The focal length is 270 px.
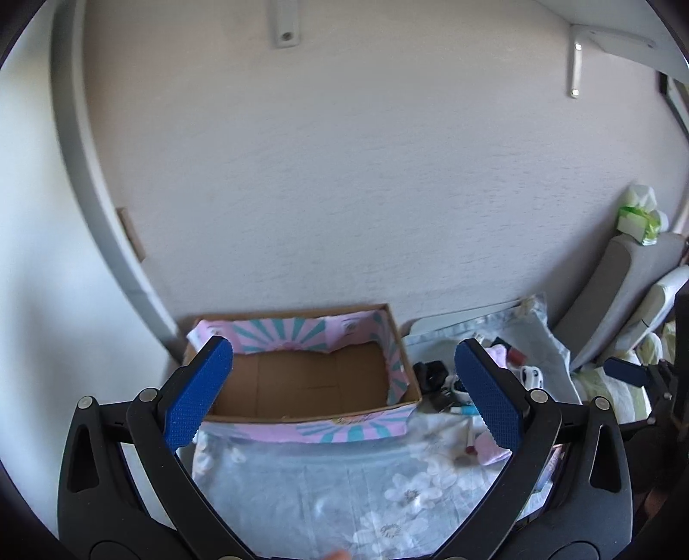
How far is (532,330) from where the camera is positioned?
1.277 ft

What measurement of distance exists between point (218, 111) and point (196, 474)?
0.414m

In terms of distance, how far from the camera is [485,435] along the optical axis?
0.264m

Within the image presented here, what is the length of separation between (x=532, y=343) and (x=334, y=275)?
1.228ft

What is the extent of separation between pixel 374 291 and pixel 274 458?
0.867 feet

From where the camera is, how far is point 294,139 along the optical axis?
0.238 m

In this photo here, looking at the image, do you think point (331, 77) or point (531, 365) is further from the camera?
point (531, 365)

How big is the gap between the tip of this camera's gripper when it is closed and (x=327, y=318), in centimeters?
22.8

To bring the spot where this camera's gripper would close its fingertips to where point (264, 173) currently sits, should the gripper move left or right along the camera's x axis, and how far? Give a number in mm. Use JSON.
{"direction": "left", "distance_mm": 84}

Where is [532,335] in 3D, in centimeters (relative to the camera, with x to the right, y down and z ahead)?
(34.2, 10.9, 38.6)

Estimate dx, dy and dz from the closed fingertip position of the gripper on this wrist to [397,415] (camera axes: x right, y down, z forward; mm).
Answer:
(61, 123, 135)

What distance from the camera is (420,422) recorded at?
0.298m

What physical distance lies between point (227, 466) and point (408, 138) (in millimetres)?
435

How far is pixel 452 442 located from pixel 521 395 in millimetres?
281

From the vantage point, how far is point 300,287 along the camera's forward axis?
1.176 feet

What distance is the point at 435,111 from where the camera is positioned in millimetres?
229

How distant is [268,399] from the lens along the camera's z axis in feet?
1.042

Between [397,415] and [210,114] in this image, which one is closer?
[210,114]

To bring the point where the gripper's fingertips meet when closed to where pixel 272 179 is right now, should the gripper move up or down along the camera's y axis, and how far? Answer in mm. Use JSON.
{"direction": "up", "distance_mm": 137}

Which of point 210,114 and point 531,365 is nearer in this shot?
point 210,114

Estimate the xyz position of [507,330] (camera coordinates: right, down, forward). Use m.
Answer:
(0.293, 0.098, 0.406)

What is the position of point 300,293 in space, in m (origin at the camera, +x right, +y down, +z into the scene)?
(-0.060, 0.025, 0.363)

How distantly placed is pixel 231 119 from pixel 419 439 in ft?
1.377

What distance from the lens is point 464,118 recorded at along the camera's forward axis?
234mm

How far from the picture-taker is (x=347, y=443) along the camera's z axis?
278 millimetres
